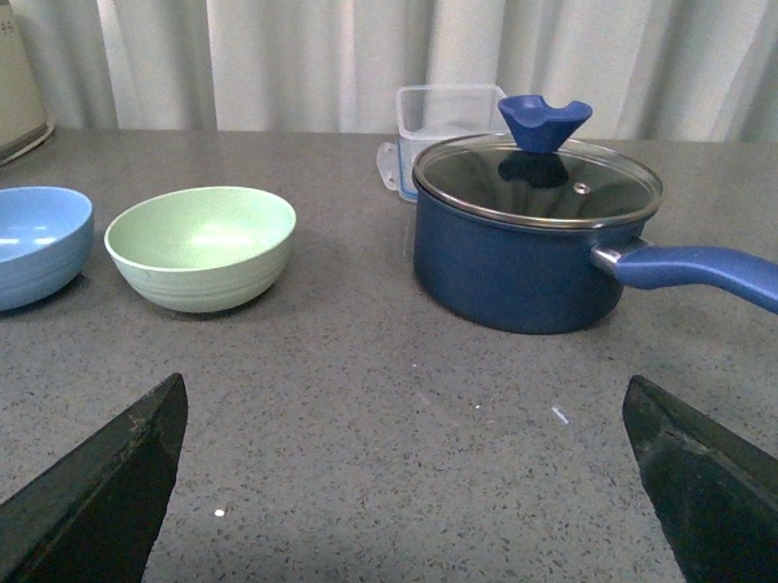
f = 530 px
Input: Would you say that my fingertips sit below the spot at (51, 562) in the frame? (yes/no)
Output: no
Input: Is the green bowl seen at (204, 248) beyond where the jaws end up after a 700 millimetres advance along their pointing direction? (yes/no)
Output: no
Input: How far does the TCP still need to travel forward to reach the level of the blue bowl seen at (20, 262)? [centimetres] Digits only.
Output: 22.6
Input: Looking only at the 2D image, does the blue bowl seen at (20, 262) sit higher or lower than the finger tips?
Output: higher
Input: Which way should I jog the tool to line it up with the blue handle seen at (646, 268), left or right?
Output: right
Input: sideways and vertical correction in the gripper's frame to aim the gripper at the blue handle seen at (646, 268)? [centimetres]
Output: right: 15.5, down: 7.7
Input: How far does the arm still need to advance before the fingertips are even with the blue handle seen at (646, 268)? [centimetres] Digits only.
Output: 17.9
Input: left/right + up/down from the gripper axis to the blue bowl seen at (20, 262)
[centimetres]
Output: left: 22.7, down: 10.0
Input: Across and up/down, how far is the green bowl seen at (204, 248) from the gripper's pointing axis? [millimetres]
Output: left: 130, down: 135
